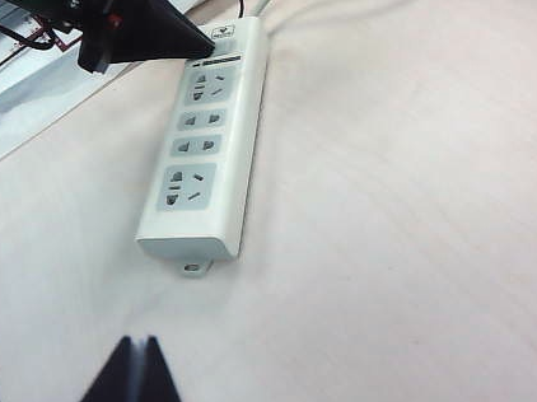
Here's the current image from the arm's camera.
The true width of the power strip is 2.4 in.
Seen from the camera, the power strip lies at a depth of 13.1 in.
